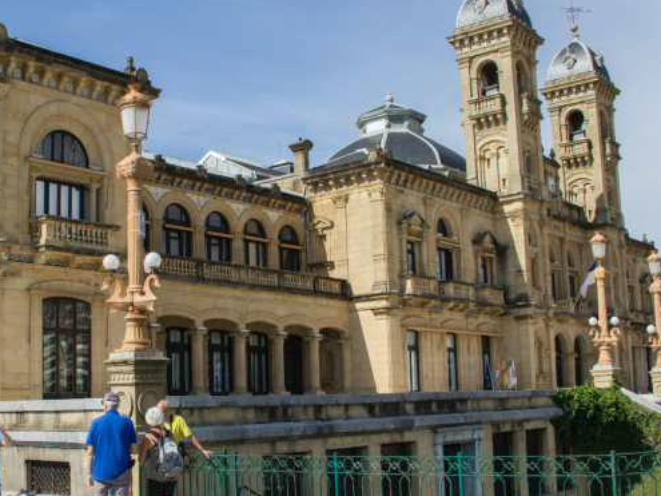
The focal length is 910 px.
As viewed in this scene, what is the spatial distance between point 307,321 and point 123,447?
81.8 feet

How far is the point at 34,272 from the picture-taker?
2372 cm

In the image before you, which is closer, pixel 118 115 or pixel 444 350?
pixel 118 115

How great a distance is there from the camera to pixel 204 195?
1378 inches

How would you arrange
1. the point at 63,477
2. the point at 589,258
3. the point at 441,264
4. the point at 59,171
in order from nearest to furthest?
1. the point at 63,477
2. the point at 59,171
3. the point at 441,264
4. the point at 589,258

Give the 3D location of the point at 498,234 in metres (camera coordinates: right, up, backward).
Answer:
(8.20, 0.67, -45.59)

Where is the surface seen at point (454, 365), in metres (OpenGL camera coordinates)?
(5.41, -5.15, -40.81)

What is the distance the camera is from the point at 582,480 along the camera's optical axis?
33518 millimetres

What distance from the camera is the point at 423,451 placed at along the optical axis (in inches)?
1004

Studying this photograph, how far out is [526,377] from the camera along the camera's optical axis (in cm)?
4362

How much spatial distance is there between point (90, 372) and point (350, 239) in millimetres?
16259

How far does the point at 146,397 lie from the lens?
1428 cm

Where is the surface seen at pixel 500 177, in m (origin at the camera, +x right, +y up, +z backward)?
(8.38, 3.53, -46.16)

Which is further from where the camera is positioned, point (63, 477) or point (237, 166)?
point (237, 166)

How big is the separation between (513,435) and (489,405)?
160cm

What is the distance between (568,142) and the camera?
59.8 m

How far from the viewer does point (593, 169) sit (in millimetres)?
58329

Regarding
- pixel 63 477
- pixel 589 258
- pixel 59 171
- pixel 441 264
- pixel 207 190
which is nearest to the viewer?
pixel 63 477

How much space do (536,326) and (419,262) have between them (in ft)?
27.1

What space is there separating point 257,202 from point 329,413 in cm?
1625

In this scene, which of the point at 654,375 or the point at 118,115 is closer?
the point at 118,115

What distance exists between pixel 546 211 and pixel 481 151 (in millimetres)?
4641

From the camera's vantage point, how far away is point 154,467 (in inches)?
460
